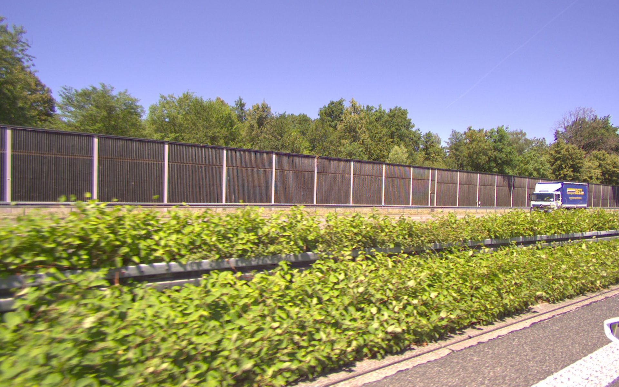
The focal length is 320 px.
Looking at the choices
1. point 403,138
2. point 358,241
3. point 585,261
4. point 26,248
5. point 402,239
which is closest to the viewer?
point 26,248

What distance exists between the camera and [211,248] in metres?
3.59

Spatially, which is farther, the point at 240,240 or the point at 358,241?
the point at 358,241

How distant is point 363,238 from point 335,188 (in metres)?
24.5

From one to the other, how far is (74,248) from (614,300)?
7.18 meters

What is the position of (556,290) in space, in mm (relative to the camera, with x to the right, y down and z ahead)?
(3797, 1408, 4926)

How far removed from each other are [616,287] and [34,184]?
81.9 ft

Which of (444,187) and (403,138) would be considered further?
(403,138)

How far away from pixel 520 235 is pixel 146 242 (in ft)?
23.4

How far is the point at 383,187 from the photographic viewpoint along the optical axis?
106 ft

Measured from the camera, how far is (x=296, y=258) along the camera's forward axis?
4058 millimetres

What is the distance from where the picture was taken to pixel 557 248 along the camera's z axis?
6.71 meters

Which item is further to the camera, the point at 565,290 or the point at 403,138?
the point at 403,138

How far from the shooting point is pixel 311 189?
27850 mm

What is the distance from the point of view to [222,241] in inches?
144

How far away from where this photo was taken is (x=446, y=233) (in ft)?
18.1

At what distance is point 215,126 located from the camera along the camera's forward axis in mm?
40292

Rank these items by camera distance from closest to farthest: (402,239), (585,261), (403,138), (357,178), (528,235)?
(402,239) → (585,261) → (528,235) → (357,178) → (403,138)

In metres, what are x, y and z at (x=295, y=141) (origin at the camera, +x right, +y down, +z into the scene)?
(-2.24, -6.93, 42.29)

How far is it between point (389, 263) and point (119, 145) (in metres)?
21.4

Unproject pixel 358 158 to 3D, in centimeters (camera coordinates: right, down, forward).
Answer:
(440, -339, 3033)

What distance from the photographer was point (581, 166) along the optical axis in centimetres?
5508

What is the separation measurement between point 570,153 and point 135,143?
65343 mm
